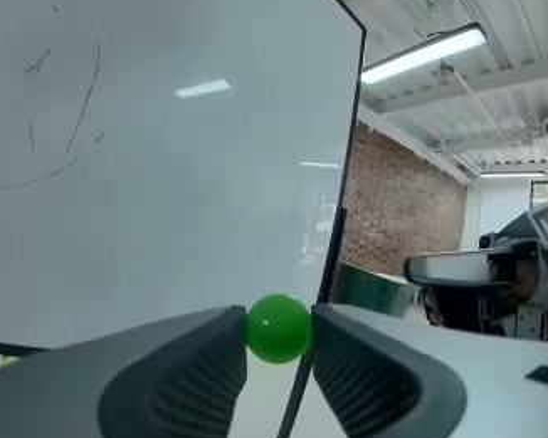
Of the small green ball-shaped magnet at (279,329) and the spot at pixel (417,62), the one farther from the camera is the spot at pixel (417,62).
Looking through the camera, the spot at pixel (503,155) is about 177.0 in away.
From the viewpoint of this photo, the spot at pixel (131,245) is 15.1 in away.
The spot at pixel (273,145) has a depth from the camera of 21.1 in.
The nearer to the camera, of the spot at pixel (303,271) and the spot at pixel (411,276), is the spot at pixel (411,276).
